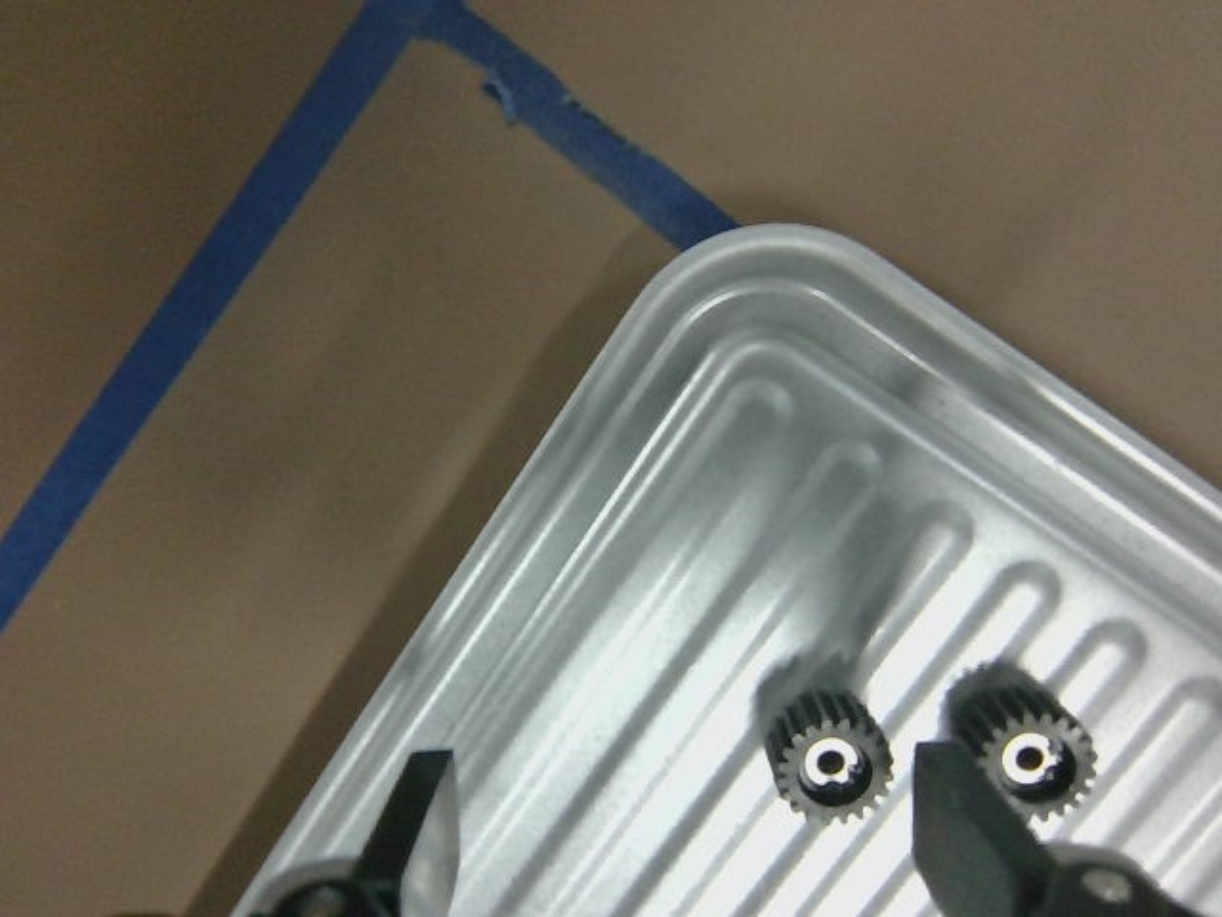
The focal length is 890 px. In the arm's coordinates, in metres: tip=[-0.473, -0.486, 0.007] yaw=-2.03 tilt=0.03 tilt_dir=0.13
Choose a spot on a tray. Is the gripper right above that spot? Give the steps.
Tray: at (631, 449)
Where the gripper would land: (677, 756)
Offset right in the image ≈ -0.007 m
Offset up in the image ≈ 0.059 m
Image right, in the arm's axes = (cos(yaw), sin(yaw)) = (cos(-2.03), sin(-2.03)) = (-0.443, -0.896)
Image up, in the arm's axes = (-sin(yaw), cos(yaw)) = (0.896, -0.443)
Move = offset right * image right + offset up * image up = -0.007 * (-0.443, -0.896) + 0.059 * (0.896, -0.443) = (0.056, -0.020) m
Target = tip + move = (-0.473, -0.486) + (0.056, -0.020) = (-0.417, -0.506) m
Distance to move = sqrt(0.056^2 + (-0.020)^2) = 0.059 m
Lined up (within 0.02 m)? 0.059 >= 0.02, so no
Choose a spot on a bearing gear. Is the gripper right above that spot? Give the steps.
Bearing gear: at (829, 759)
Where the gripper would land: (677, 756)
Offset right in the image ≈ 0.028 m
Offset up in the image ≈ 0.003 m
Image right, in the arm's axes = (cos(yaw), sin(yaw)) = (cos(-2.03), sin(-2.03)) = (-0.443, -0.896)
Image up, in the arm's axes = (-sin(yaw), cos(yaw)) = (0.896, -0.443)
Move = offset right * image right + offset up * image up = 0.028 * (-0.443, -0.896) + 0.003 * (0.896, -0.443) = (-0.010, -0.026) m
Target = tip + move = (-0.473, -0.486) + (-0.010, -0.026) = (-0.483, -0.512) m
Distance to move = sqrt((-0.010)^2 + (-0.026)^2) = 0.028 m
Lined up (within 0.02 m)? 0.028 >= 0.02, so no
